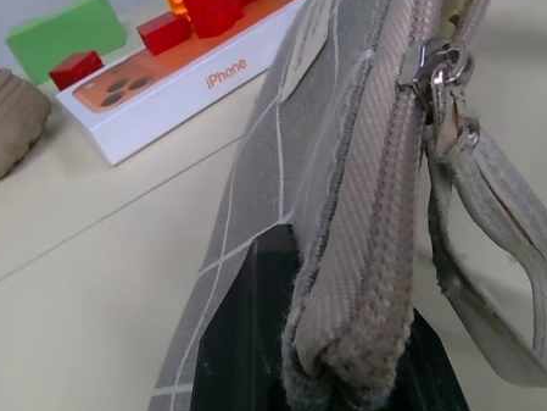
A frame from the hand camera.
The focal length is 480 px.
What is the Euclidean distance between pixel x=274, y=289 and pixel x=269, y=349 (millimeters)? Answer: Roughly 10 mm in a straight line.
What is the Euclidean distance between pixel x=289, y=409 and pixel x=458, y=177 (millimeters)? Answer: Roughly 41 mm in a straight line.
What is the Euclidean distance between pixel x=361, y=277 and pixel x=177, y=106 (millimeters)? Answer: Roughly 256 mm in a straight line.
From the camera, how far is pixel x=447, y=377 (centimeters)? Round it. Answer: Around 6 cm.
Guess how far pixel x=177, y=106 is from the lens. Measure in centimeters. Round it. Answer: 29 cm or so.
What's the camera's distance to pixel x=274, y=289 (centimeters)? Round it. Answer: 7 cm or so.
